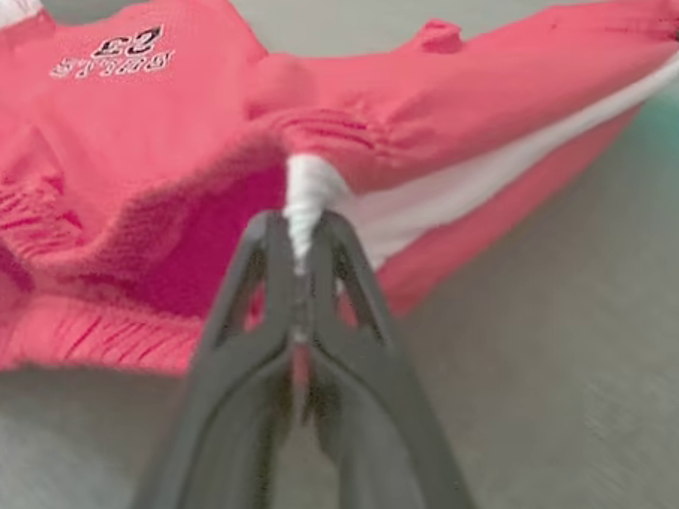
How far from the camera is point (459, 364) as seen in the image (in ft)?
0.77

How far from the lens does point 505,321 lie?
0.25 m

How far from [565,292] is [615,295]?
0.02 metres

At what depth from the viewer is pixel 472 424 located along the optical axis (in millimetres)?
221

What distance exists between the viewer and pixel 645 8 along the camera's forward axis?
0.33 m

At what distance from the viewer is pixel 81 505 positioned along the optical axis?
18.6 centimetres

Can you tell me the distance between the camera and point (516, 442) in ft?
0.72

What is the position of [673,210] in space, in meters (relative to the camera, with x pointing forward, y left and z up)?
(0.313, -0.140, 0.019)

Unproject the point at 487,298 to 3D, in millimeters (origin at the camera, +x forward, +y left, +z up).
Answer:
(258, -51, -15)

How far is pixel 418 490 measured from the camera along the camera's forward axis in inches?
2.65

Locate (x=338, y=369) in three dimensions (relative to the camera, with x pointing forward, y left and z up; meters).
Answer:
(0.081, 0.000, -0.012)

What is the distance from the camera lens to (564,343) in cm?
24.9

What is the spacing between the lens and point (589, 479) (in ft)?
0.71
